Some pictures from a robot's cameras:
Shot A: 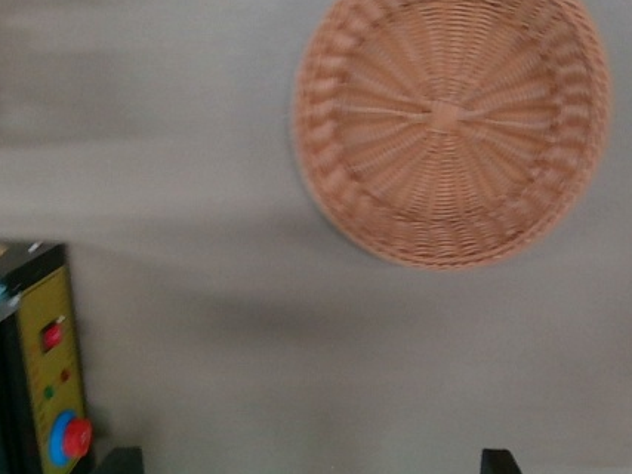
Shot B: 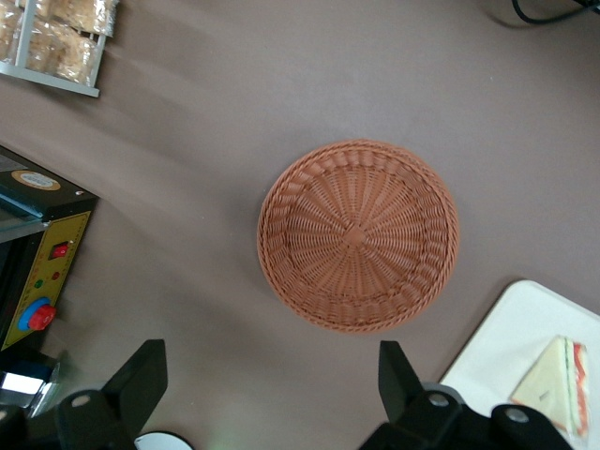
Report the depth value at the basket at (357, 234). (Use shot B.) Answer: About 22.6 inches.
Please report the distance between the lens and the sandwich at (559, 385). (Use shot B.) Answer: Close to 22.1 inches.
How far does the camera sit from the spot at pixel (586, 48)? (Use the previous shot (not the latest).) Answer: Looks like 20.0 inches.
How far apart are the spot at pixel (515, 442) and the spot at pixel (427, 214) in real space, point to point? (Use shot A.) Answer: About 12.4 inches apart.
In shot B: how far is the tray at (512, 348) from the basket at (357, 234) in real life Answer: roughly 13.0 inches
